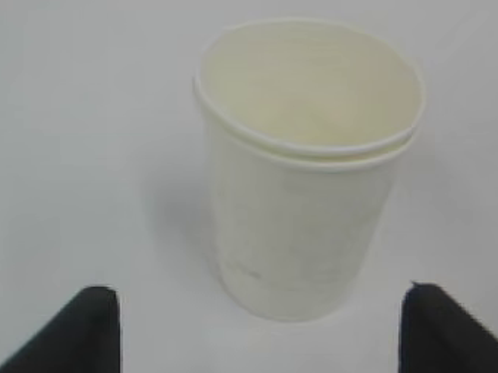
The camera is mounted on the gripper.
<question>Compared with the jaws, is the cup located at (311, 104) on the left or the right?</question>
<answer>Right for the cup.</answer>
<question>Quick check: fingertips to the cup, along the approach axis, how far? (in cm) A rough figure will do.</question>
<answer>About 14 cm.</answer>
